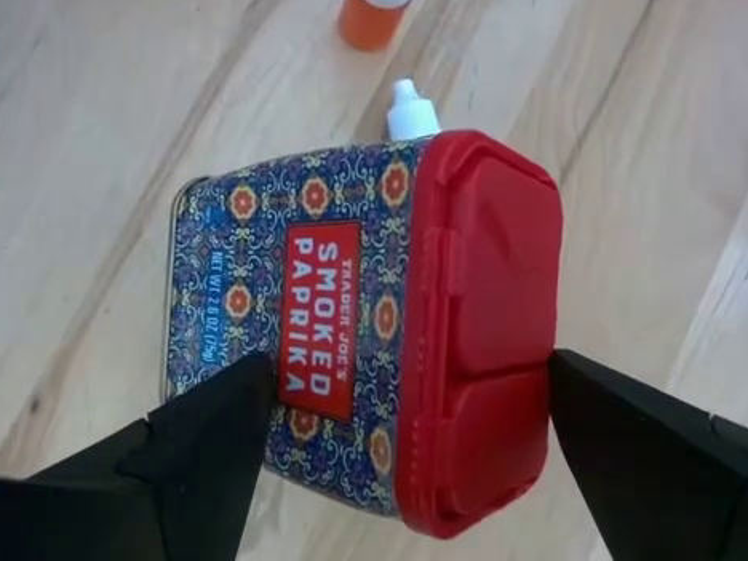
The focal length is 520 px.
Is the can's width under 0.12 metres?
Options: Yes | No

Yes

